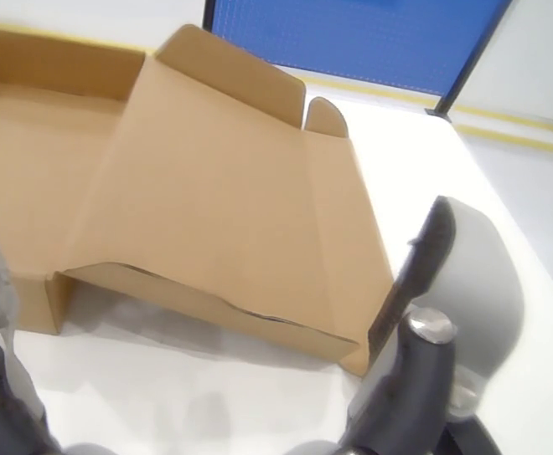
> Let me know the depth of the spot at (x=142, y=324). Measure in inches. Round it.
Roughly 11 inches
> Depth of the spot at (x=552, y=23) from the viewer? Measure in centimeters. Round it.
Roughly 241 centimeters
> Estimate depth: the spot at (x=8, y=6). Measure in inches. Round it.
Roughly 78 inches
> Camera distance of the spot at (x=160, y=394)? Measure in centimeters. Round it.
Roughly 26 centimeters
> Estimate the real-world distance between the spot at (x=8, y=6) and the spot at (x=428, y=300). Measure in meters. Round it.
Roughly 2.74 meters
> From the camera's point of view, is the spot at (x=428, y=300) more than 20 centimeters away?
No
